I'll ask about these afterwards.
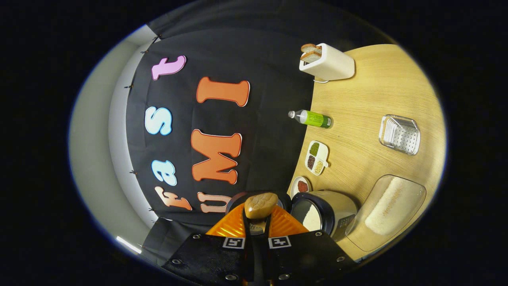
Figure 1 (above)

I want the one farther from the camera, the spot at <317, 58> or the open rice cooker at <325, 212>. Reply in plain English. The spot at <317, 58>, I'd say.
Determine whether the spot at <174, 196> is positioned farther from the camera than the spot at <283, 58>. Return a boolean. true
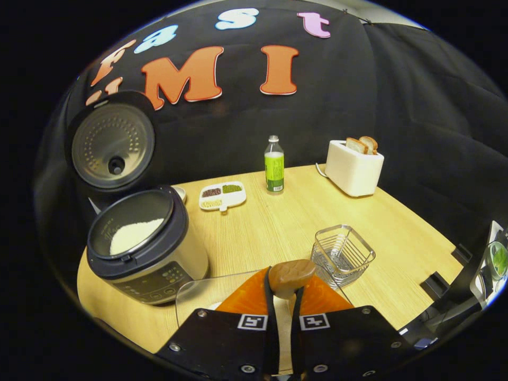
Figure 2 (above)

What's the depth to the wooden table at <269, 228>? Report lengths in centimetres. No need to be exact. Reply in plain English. Close to 42 centimetres.
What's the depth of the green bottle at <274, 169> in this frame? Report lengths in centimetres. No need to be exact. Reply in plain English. It's about 53 centimetres away.
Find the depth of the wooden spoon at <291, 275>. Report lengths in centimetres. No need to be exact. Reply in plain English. It's 10 centimetres away.
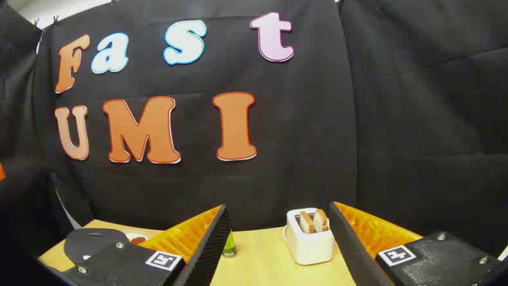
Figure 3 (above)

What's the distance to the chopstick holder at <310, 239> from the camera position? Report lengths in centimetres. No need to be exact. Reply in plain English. 51 centimetres or so.
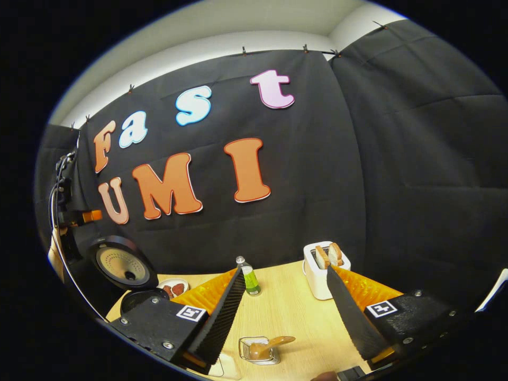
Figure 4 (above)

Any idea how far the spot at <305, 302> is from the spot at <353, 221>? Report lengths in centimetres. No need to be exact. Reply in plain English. Around 55 centimetres, point to point.
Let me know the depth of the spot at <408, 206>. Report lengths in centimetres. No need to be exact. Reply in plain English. About 47 centimetres.
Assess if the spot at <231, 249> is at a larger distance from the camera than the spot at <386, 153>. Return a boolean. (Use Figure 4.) true
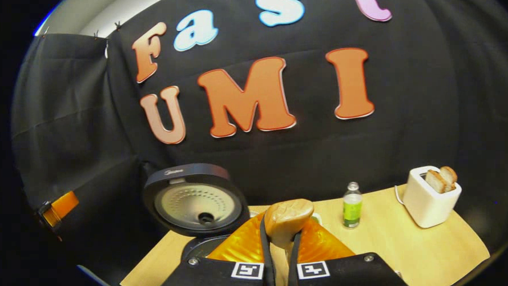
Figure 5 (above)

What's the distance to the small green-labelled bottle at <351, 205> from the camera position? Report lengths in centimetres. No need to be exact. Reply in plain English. Around 47 centimetres.
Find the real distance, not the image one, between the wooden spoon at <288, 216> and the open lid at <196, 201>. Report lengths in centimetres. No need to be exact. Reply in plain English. Close to 32 centimetres.
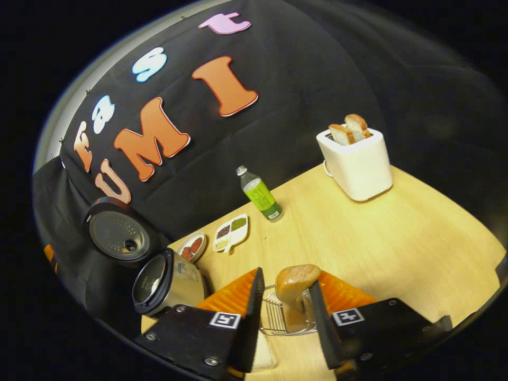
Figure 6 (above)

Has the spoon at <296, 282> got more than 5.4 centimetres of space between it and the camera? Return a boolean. true
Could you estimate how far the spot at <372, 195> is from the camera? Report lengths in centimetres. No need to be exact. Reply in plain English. Its depth is about 33 centimetres.
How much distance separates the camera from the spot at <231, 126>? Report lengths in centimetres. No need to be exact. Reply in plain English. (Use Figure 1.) Its depth is about 70 centimetres.
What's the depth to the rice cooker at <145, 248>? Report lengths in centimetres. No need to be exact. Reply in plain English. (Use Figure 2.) Around 18 centimetres.
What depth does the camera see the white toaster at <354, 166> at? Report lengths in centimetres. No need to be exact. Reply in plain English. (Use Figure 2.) The depth is 44 centimetres.
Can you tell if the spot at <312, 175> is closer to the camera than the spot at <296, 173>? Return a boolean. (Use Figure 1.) true
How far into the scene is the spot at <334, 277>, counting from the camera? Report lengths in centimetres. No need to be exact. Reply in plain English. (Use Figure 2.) 21 centimetres or so.
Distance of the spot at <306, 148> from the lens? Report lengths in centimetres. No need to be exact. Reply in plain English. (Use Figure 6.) Somewhere near 67 centimetres.
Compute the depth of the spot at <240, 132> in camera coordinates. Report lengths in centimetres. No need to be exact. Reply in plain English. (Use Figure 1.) 72 centimetres from the camera.
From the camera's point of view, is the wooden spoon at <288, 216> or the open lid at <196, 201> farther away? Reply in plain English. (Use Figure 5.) The open lid is the more distant one.
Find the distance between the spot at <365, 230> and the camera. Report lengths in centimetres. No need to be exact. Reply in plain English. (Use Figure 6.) 29 centimetres or so.
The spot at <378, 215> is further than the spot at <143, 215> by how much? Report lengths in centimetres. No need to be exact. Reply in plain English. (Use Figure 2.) 5 centimetres more distance.
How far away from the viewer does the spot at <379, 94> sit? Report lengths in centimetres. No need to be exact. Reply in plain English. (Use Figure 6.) Roughly 44 centimetres from the viewpoint.
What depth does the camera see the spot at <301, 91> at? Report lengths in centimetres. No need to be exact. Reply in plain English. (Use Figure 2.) Depth: 61 centimetres.
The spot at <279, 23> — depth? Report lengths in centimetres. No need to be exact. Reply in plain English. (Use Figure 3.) It's roughly 80 centimetres from the lens.
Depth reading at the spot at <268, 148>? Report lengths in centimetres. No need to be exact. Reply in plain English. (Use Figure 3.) 88 centimetres from the camera.
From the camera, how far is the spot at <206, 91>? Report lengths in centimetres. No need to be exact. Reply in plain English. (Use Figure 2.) About 56 centimetres.
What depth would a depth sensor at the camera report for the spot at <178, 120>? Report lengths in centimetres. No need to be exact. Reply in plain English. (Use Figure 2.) The camera is 61 centimetres from the spot at <178, 120>.
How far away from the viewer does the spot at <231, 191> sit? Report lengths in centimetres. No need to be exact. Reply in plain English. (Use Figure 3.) Looks like 89 centimetres.
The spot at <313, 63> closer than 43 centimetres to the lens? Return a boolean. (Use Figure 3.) false
